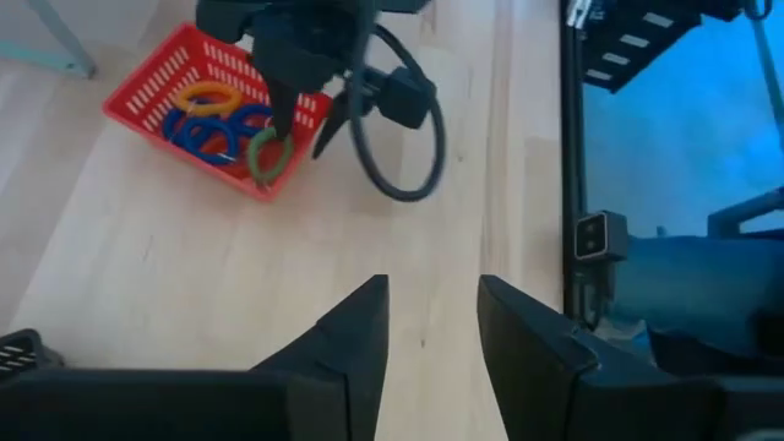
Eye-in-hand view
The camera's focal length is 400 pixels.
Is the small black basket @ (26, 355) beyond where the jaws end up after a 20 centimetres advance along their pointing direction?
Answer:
No
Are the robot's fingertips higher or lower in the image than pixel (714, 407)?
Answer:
In the image, the robot's fingertips appear higher than pixel (714, 407).
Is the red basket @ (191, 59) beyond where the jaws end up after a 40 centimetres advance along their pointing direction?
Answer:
No
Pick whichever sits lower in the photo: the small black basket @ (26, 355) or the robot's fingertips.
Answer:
In the photo, the small black basket @ (26, 355) appears lower than the robot's fingertips.
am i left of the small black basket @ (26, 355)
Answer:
No
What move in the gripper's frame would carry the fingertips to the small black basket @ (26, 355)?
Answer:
Shift 25.7 centimetres to the left, 11.6 centimetres down and 11.9 centimetres forward.
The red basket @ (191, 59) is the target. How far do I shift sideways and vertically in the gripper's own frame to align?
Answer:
The in-plane displacement from the gripper axis to the red basket @ (191, 59) amounts to 20.3 centimetres to the left and 7.5 centimetres up.
